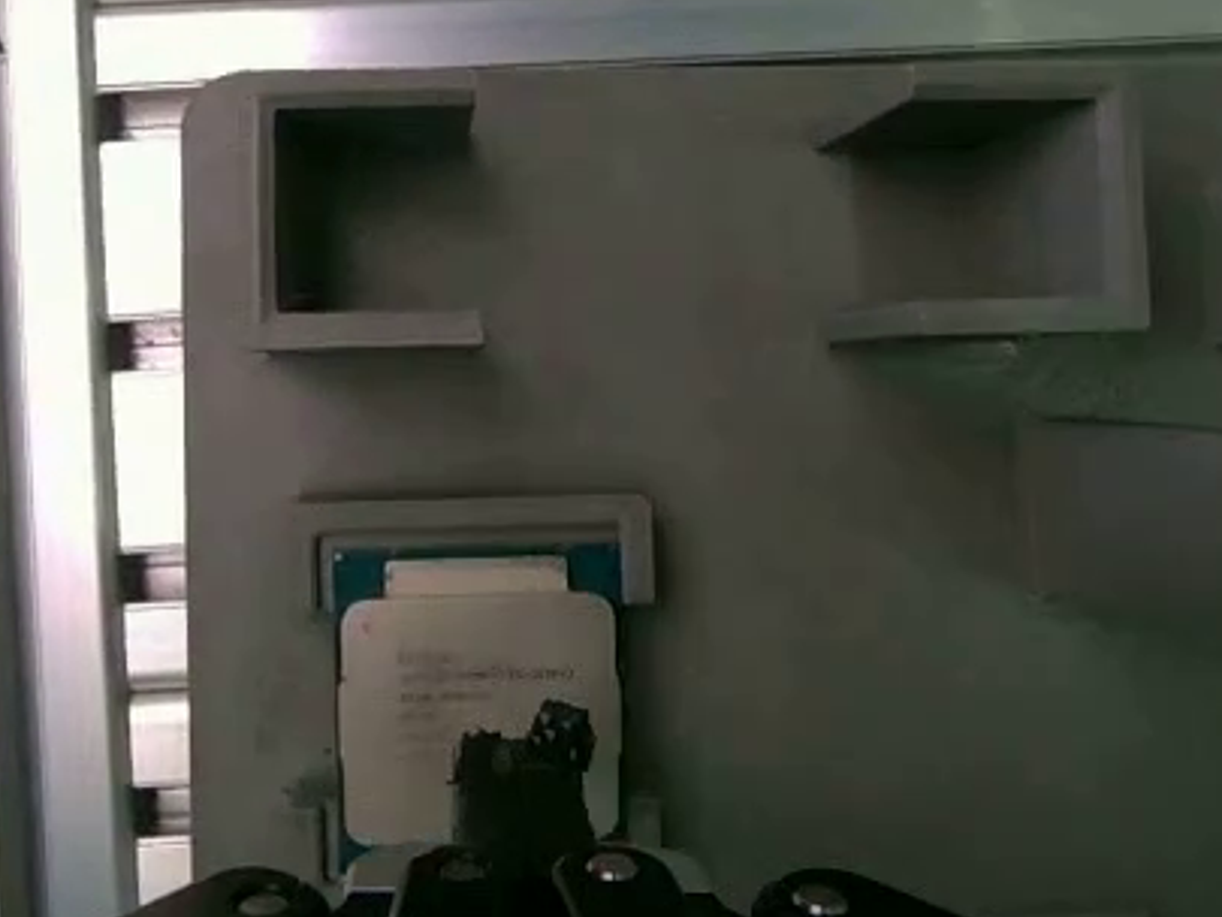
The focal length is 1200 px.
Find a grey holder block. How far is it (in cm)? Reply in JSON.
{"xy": [997, 182], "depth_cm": 19.6}
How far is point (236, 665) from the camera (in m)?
0.199
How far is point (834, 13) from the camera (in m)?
0.213
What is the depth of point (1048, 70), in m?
0.168
